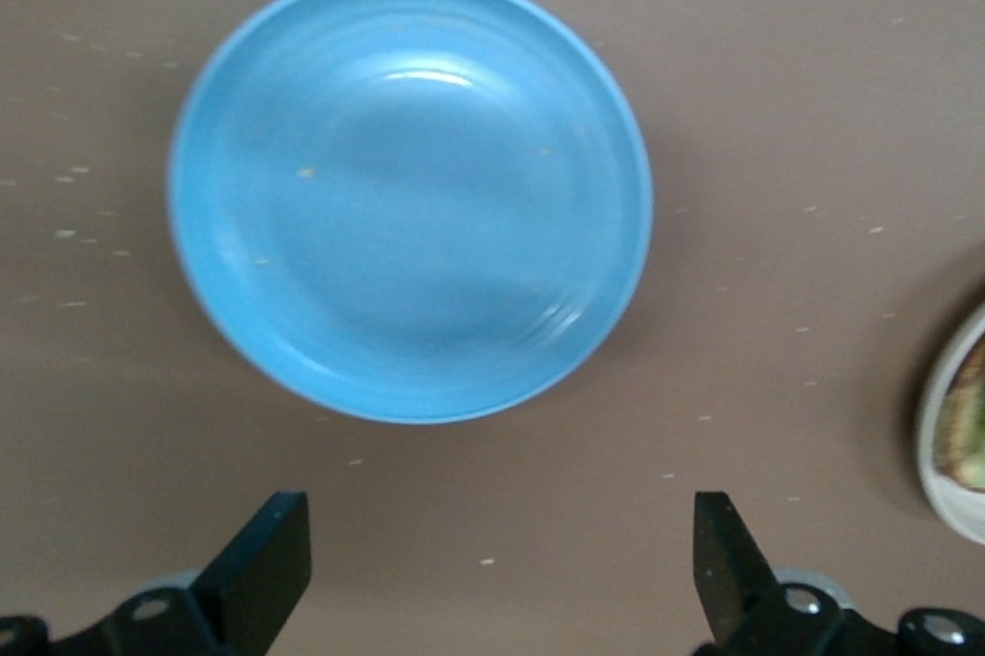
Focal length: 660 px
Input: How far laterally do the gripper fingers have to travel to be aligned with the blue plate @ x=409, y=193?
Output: Left 2.0 inches
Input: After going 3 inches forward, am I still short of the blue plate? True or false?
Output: True
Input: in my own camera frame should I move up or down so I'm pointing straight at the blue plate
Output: Up
